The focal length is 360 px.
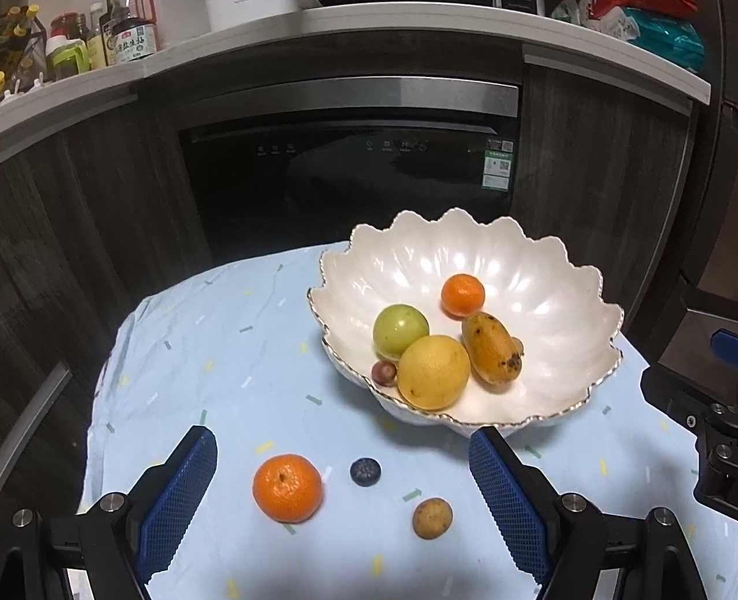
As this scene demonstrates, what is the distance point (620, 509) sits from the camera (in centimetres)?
18.6

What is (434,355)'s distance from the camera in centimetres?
24.6

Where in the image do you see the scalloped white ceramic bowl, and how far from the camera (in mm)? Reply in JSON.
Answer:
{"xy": [567, 311], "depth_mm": 325}

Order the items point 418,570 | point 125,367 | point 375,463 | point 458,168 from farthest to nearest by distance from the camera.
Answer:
point 458,168 → point 125,367 → point 375,463 → point 418,570

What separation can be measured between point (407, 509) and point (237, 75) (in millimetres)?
625

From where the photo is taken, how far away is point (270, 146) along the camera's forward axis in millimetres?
551

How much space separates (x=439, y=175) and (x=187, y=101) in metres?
0.460

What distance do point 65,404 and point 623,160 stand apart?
3.173 ft

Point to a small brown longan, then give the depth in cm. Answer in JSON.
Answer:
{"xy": [431, 518], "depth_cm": 18.9}

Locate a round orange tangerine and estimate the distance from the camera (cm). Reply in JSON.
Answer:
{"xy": [287, 487], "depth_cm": 19.4}

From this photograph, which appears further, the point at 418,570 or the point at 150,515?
the point at 418,570

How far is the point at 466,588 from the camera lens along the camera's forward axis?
16.3 cm

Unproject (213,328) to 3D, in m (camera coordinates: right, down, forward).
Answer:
(-0.166, 0.028, 0.357)

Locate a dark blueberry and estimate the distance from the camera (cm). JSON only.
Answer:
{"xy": [366, 471], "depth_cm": 22.6}

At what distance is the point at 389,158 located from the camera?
0.536 meters

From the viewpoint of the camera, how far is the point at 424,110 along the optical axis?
0.477m

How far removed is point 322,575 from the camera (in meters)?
0.174

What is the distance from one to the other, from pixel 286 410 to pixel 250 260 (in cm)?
25.2

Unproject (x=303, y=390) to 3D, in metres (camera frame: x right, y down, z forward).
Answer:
(-0.056, 0.077, 0.295)

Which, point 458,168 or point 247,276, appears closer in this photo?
point 247,276

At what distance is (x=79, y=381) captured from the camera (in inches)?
16.61

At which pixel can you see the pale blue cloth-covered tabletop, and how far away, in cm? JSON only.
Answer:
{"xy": [208, 357], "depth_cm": 32.4}
